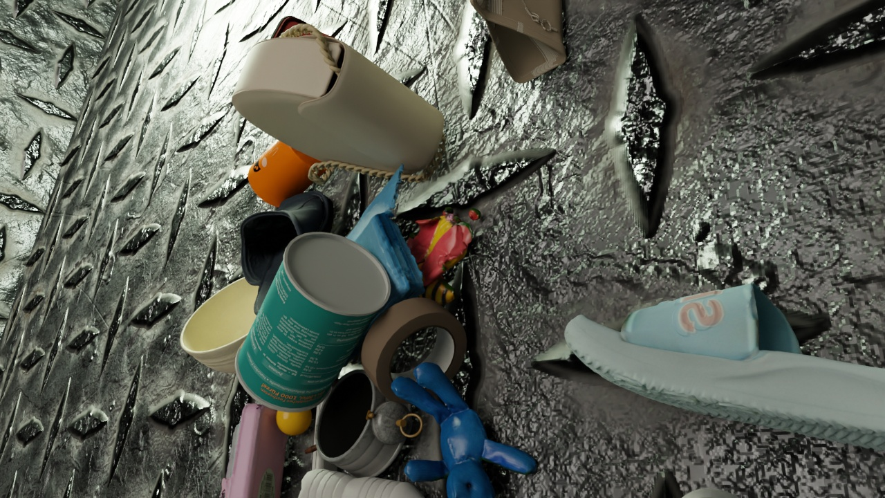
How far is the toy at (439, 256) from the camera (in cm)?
63.9
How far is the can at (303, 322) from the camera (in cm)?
59.6
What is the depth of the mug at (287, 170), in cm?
91.6
